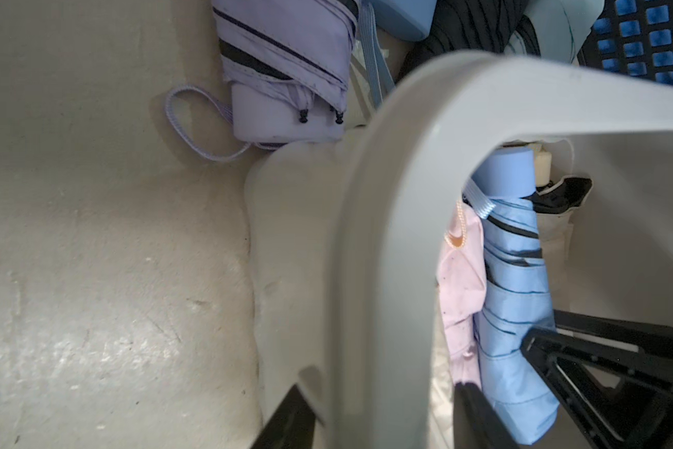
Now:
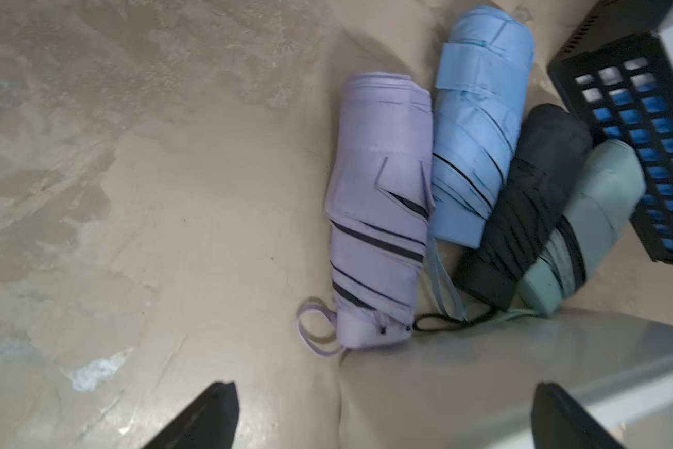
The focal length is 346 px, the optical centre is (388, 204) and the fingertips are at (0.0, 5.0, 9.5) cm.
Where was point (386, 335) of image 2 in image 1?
[309, 127]
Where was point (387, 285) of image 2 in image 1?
[305, 40]
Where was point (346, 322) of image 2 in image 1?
[246, 102]
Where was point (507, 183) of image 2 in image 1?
out of view
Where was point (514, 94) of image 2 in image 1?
out of view
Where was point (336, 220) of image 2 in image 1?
out of view
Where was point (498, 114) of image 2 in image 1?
out of view
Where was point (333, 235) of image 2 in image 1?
out of view
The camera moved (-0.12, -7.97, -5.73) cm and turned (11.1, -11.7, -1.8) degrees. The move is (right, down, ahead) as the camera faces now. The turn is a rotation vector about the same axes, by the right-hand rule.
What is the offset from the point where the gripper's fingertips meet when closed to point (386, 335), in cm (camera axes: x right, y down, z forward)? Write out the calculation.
In image 1: (309, 127)
Lens distortion: small, but non-square pixels can throw off triangulation
Depth by eye ≈ 21.7 cm
Right of the camera ≈ -0.1 cm
Down from the camera ≈ 7.7 cm
From the fingertips = (right, down, depth) - fingertips = (-0.1, 7.7, 21.7) - (0.0, 5.0, 9.5) = (-0.1, 2.7, 12.2) cm
Between the fingers? no
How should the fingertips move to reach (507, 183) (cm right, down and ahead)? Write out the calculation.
In image 1: out of view, so can't triangulate
Depth by eye ≈ 26.6 cm
Right of the camera = (x - centre x) · depth / focal length = (507 - 388) · 26.6 / 346 = 9.1 cm
Down from the camera = (y - centre y) · depth / focal length = (183 - 204) · 26.6 / 346 = -1.6 cm
From the fingertips = (right, down, depth) - fingertips = (9.1, -1.6, 26.6) - (0.0, 5.0, 9.5) = (9.1, -6.6, 17.1) cm
Between the fingers? no
